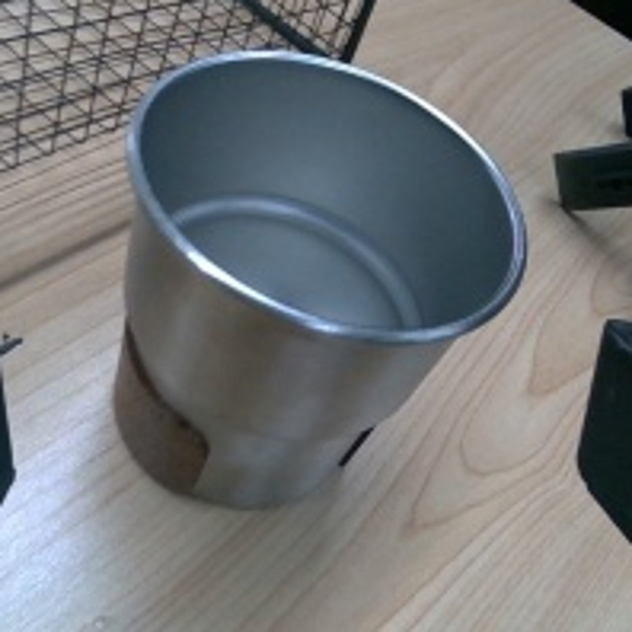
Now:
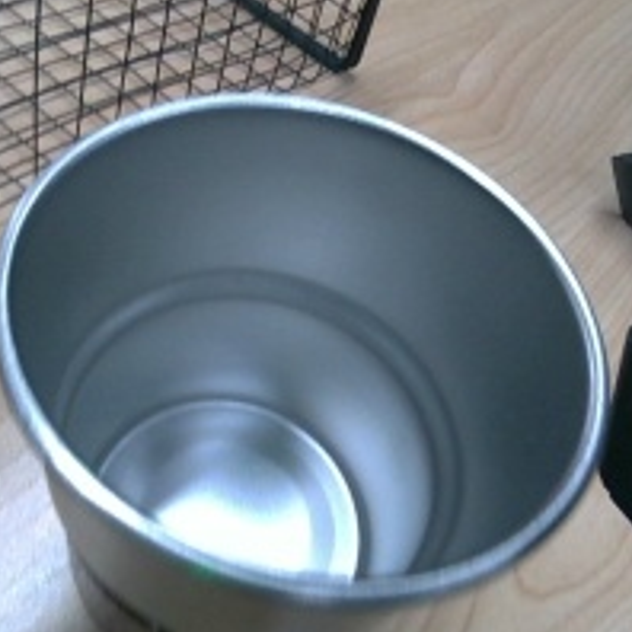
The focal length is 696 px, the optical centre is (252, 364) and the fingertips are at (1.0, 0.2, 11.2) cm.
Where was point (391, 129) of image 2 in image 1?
[386, 85]
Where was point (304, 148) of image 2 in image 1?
[323, 97]
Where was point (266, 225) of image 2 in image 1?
[287, 157]
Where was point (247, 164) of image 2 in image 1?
[278, 106]
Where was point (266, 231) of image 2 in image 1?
[286, 163]
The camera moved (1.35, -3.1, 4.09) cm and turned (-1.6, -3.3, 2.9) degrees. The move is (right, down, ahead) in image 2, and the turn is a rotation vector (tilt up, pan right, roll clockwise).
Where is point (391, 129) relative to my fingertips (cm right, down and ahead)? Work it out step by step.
Same point in image 1: (386, 85)
Lens distortion: small
Without the rotation = (386, 85) rotated by (1.6, 3.3, -2.9) degrees = (415, 51)
Parallax in y = 51 - 129 = -78 px
Pixels from centre = 51 - 364 = -313 px
Depth = (focal length · move down - pixels from centre · move ahead) / parallax = (696 · (-3.1) - (-313) · 4.09) / (-78) = (-2157.6 - (-1280.17)) / (-78) = -877.43 / (-78) = 11.2 cm
Right of the camera = (x - centre x) · depth / focal length = (391 - 252) · 11.2 / 696 = 2.2 cm
Down from the camera = (y - centre y) · depth / focal length = (129 - 364) · 11.2 / 696 = -3.8 cm
From the fingertips = (right, down, depth) - fingertips = (2.2, -3.8, 11.2) - (1.0, 0.2, 11.2) = (1.2, -4.0, 0.0) cm
Between the fingers? no
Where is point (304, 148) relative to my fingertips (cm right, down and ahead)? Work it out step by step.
Same point in image 1: (323, 97)
Lens distortion: small
Without the rotation = (323, 97) rotated by (1.6, 3.3, -2.9) degrees = (350, 68)
Parallax in y = 68 - 148 = -80 px
Pixels from centre = 68 - 364 = -296 px
Depth = (focal length · move down - pixels from centre · move ahead) / parallax = (696 · (-3.1) - (-296) · 4.09) / (-80) = (-2157.6 - (-1210.64)) / (-80) = -946.96 / (-80) = 11.8 cm
Right of the camera = (x - centre x) · depth / focal length = (304 - 252) · 11.8 / 696 = 0.9 cm
Down from the camera = (y - centre y) · depth / focal length = (148 - 364) · 11.8 / 696 = -3.7 cm
From the fingertips = (right, down, depth) - fingertips = (0.9, -3.7, 11.8) - (1.0, 0.2, 11.2) = (-0.1, -3.9, 0.6) cm
Between the fingers? no
